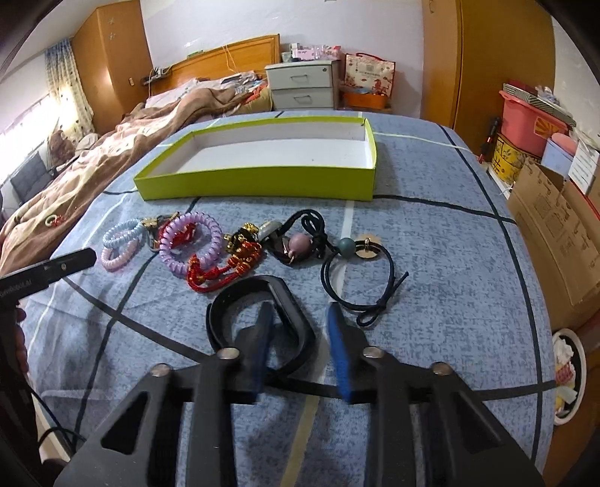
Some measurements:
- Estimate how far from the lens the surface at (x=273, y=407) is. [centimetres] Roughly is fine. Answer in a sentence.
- Its depth is about 10 centimetres.
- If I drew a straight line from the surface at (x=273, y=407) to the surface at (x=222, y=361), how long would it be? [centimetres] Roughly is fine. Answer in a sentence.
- I'd say 5 centimetres.
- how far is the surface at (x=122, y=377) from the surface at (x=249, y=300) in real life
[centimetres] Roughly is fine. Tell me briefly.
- Estimated: 11 centimetres.
